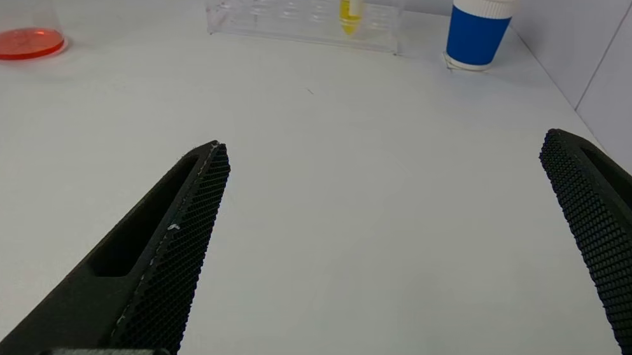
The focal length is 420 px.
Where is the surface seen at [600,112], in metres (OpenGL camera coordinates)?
(0.287, 0.065, -0.391)

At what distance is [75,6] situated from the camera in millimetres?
549

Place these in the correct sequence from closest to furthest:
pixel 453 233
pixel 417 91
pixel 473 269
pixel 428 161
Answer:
pixel 473 269 → pixel 453 233 → pixel 428 161 → pixel 417 91

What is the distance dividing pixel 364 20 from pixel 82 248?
0.40 meters

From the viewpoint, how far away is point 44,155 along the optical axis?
32.7cm

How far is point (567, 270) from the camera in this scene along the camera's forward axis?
26.6 cm

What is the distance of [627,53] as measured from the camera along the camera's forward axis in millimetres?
359

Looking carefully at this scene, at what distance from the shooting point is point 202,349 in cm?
21.9

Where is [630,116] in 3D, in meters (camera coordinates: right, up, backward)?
(0.286, 0.056, -0.349)

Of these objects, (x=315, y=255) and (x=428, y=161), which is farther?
(x=428, y=161)

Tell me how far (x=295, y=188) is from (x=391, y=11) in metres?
0.35

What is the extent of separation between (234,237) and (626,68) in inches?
14.89

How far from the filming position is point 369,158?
0.35m

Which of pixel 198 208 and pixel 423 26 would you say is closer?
pixel 198 208

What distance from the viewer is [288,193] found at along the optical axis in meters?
0.31

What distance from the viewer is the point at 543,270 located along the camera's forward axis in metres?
0.27

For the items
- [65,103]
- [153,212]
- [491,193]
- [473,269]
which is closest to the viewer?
[153,212]

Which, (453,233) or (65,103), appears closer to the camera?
(453,233)

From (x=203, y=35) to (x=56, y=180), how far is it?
0.27m

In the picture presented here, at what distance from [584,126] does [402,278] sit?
0.30 meters

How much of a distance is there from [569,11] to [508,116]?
174 millimetres

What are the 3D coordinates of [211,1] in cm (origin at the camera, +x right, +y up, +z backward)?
(-12.5, 21.3, -50.7)

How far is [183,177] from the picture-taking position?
0.11 m
